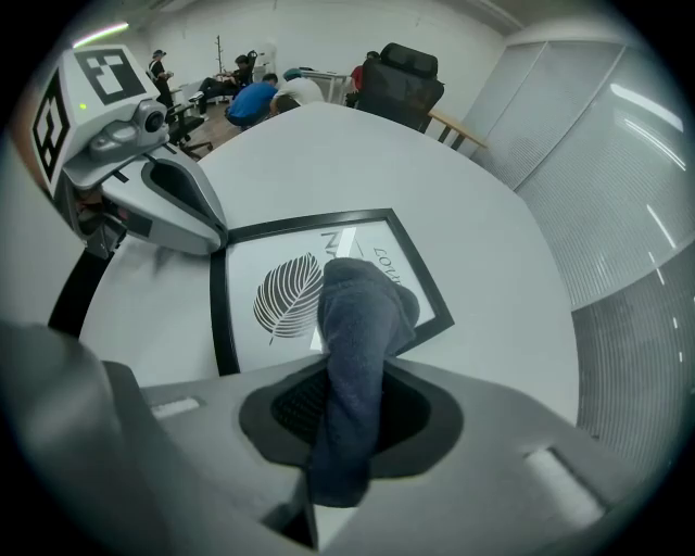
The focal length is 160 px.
The dark grey cloth at (364, 315) is how far from the camera, in cm? Tell me briefly.
Roughly 8.8cm from the viewpoint.

How far apart are the spot at pixel (227, 251) and the dark grey cloth at (364, 315) in real space, point to point, in cm? Tell me briefly.
About 14.5cm apart.

Please report the distance between the lens and the spot at pixel (345, 248). Use cm. Answer in a sentence.
I'd say 16.8cm.

Quick one: depth of the spot at pixel (227, 251), in cm? Tell me briefly.
Estimated at 14.0cm.

whats closer to the camera the spot at pixel (239, 140) or the spot at pixel (223, 364)
Tell me briefly.
Looks like the spot at pixel (223, 364).

Which sits closer to the camera, the spot at pixel (478, 289) or the spot at pixel (370, 397), in this frame? Tell me briefly.
Should be the spot at pixel (370, 397).

